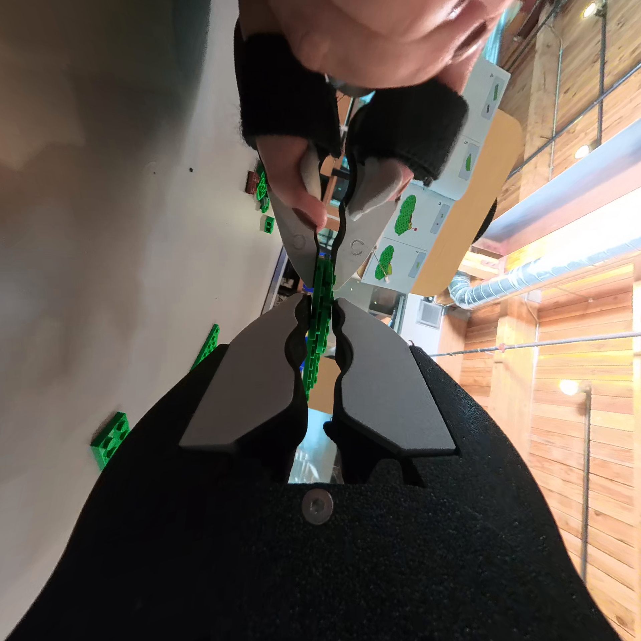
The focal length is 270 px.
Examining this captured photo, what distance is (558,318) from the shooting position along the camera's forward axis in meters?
2.86

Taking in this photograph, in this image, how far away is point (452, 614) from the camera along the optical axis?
3.8cm

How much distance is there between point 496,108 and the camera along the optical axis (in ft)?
1.46

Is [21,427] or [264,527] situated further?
[21,427]

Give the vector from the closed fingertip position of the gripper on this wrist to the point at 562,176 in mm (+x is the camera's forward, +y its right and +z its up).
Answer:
(1844, 1784, 1054)

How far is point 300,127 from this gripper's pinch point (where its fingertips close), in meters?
0.08

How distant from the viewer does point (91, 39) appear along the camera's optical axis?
0.06 meters

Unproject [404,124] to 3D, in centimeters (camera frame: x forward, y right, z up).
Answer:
(9.5, 3.0, 6.9)

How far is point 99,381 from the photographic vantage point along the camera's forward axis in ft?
0.33

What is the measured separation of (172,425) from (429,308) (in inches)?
182.38

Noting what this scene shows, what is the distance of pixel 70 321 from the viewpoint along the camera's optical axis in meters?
0.08

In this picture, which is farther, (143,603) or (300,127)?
(300,127)

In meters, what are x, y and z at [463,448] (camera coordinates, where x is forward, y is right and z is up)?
(0.063, 0.034, -0.030)

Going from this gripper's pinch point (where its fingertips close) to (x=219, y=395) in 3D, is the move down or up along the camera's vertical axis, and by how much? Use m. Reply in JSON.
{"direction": "down", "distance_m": 0.031}

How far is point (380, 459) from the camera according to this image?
66 mm

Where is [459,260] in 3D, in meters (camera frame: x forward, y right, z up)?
(0.576, 0.298, 0.129)

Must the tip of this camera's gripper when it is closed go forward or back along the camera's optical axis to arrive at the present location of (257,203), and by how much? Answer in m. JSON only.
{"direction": "forward", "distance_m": 0.106}

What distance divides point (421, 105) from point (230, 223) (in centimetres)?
13.8

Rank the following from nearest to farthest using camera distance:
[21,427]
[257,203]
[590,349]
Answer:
[21,427], [257,203], [590,349]

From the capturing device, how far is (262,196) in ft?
0.79

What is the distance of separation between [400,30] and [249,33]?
0.154ft

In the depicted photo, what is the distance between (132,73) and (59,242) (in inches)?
2.03

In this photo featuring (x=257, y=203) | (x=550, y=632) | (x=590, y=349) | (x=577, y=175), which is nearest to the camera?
(x=550, y=632)

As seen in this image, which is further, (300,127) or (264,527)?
(300,127)

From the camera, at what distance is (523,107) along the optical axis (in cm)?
442.6

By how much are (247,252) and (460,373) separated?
455.0 centimetres

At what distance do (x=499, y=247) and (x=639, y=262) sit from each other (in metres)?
1.27
